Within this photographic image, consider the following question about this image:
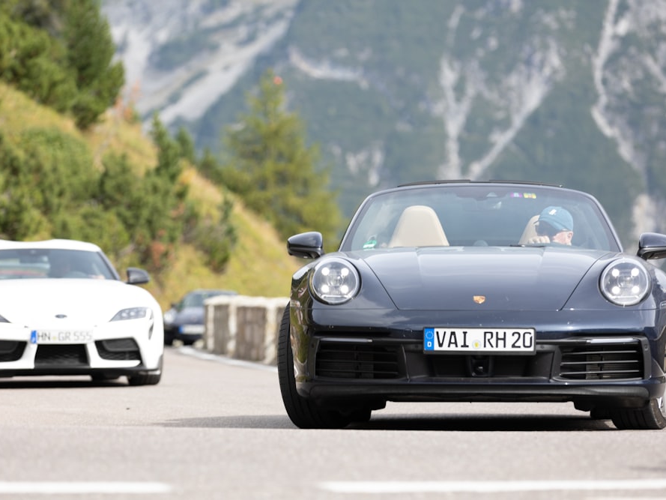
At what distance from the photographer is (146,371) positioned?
45.8 ft

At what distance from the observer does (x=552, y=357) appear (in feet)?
24.2

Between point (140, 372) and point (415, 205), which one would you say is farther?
point (140, 372)

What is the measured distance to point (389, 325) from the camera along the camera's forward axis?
7.39 m

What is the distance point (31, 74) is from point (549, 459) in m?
42.9

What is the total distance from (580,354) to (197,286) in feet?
148

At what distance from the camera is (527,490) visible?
5.10 m

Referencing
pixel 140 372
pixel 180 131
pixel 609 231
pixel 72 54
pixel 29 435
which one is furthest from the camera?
pixel 180 131

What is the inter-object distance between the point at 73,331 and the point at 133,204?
105 ft

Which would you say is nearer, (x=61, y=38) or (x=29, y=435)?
(x=29, y=435)

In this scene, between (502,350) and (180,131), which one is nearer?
(502,350)

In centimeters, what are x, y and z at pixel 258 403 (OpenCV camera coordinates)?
(-58, 120, 1147)

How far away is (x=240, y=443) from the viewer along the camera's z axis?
6.41 metres

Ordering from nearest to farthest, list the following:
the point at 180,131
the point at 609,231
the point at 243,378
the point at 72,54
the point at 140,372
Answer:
1. the point at 609,231
2. the point at 140,372
3. the point at 243,378
4. the point at 72,54
5. the point at 180,131

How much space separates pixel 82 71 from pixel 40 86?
3597mm

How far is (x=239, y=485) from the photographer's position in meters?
5.18

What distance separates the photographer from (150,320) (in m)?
13.9

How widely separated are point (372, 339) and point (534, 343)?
2.66 feet

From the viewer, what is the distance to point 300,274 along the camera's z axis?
322 inches

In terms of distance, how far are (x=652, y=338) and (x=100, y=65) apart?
145ft

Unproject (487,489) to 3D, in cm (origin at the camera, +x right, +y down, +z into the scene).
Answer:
(54, 84, 513)

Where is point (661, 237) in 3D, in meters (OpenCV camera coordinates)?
(1.91, -0.07, 8.52)

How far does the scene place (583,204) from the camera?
9.05 m
